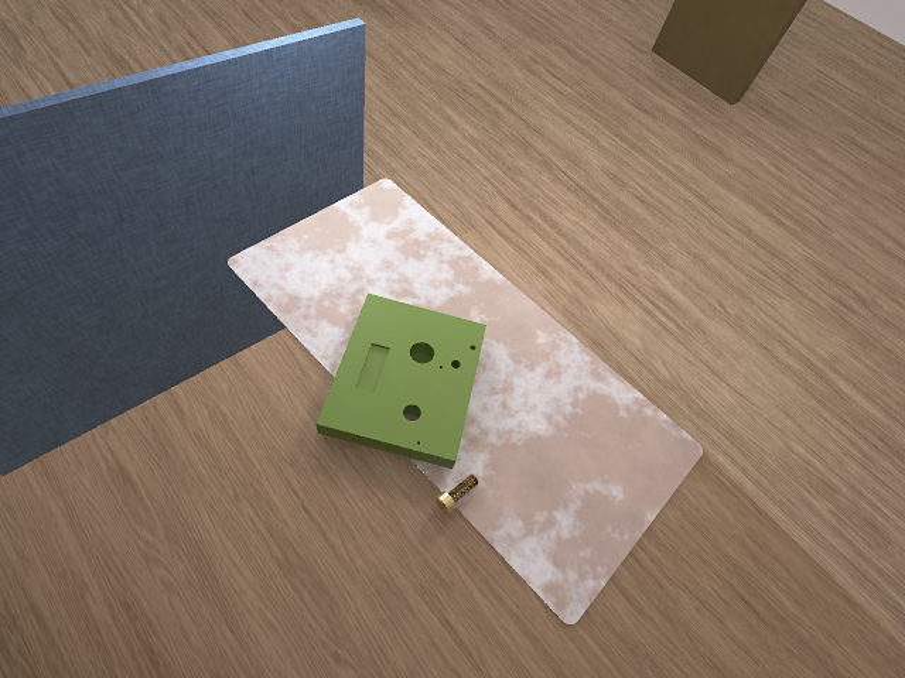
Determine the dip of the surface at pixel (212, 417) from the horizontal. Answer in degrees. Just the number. 0
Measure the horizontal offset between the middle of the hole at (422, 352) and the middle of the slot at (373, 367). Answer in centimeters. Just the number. 7.1
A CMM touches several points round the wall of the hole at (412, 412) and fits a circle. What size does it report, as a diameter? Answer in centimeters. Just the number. 2.3
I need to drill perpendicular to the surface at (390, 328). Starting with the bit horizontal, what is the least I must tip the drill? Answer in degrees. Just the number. 90
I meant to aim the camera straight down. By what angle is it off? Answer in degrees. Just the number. 34
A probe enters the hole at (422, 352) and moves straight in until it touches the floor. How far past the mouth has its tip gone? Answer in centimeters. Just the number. 2.7
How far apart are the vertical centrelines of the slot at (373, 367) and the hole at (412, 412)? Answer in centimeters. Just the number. 8.3
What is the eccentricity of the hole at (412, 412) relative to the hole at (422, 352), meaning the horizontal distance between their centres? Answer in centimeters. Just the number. 9.1
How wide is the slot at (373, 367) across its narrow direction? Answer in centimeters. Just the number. 2.6
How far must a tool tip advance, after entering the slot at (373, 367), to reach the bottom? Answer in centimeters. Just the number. 0.5
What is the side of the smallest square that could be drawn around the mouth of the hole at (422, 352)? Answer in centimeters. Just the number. 3.4
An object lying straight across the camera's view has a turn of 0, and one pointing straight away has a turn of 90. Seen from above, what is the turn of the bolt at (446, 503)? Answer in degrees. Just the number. 40
